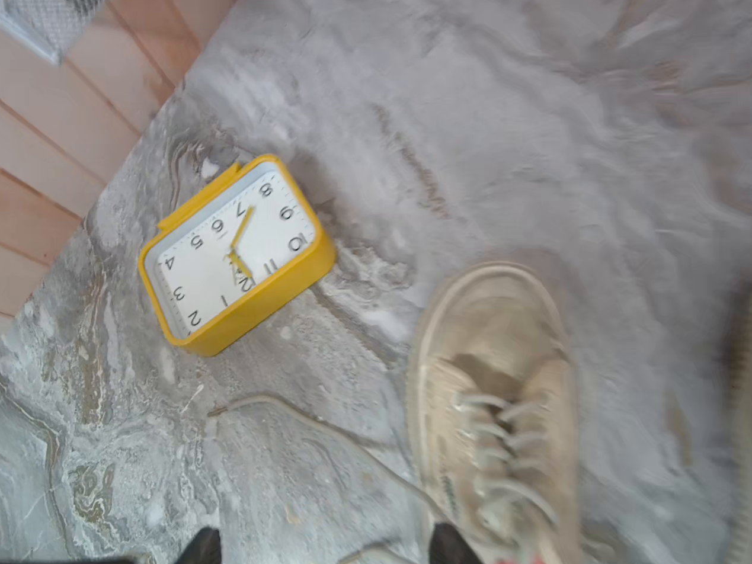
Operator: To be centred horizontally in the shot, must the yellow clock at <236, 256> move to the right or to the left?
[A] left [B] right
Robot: B
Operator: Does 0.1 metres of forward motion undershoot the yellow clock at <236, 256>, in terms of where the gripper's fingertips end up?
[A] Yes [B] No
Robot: A
